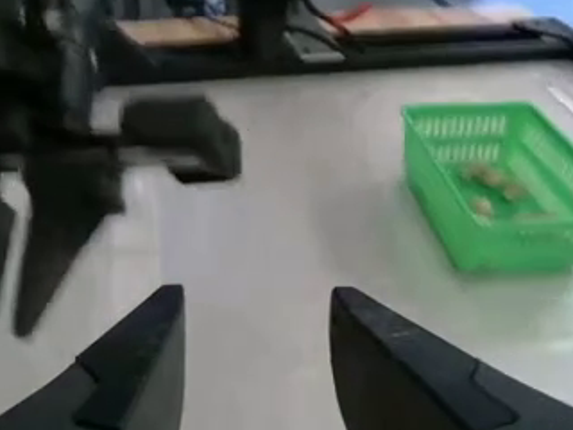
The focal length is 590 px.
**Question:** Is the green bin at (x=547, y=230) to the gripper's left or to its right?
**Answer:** right

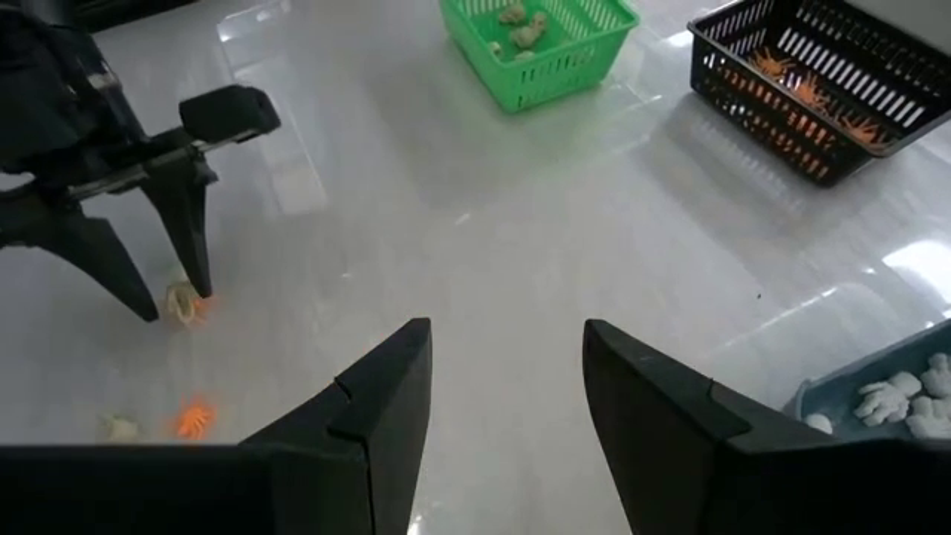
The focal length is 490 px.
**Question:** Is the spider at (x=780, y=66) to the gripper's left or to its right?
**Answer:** right

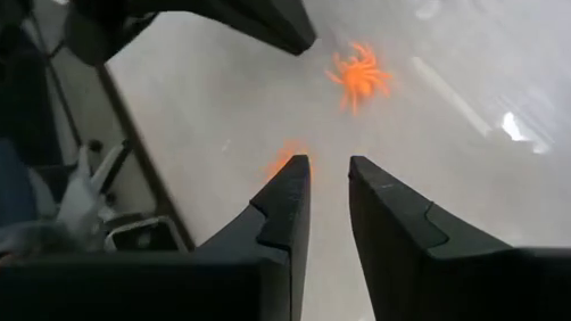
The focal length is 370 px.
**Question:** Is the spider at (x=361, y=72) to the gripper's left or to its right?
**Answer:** right

